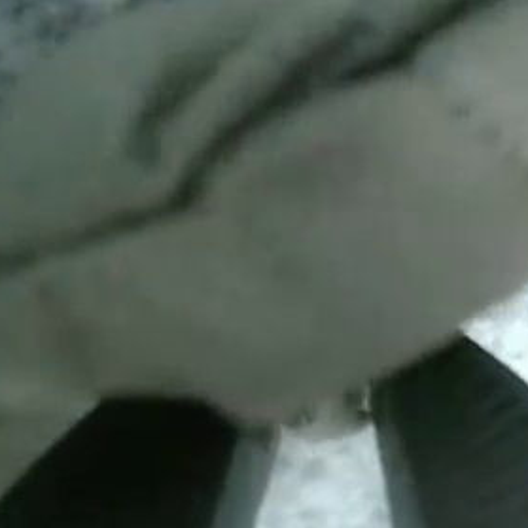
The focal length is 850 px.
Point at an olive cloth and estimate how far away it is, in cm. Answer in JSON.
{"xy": [265, 184], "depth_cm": 9.3}
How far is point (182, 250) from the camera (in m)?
0.095
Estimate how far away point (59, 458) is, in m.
0.090
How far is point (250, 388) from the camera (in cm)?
10.4
